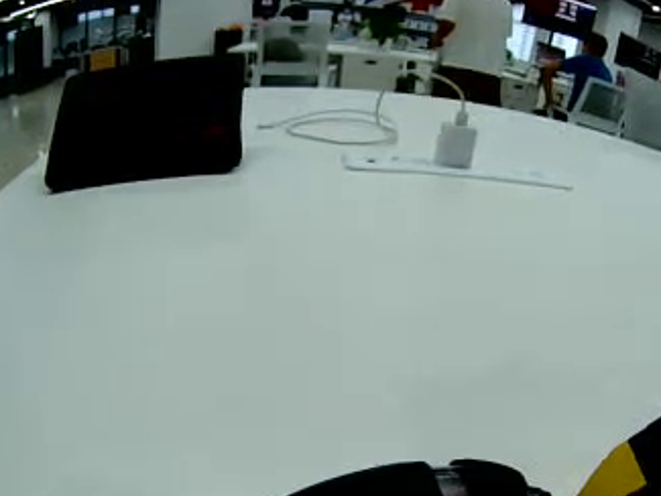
Between point column 399, row 35 and point column 657, row 244, the one that comes first in depth is point column 657, row 244.
The camera sees point column 485, row 446 at a depth of 16.8 centimeters.
Along the camera's viewing axis, point column 460, row 444 is 17.0 centimeters out.
The camera's distance to point column 523, row 366 comes out to 21.3 centimeters.
Point column 485, row 25 sits 261.9 centimeters from the camera.
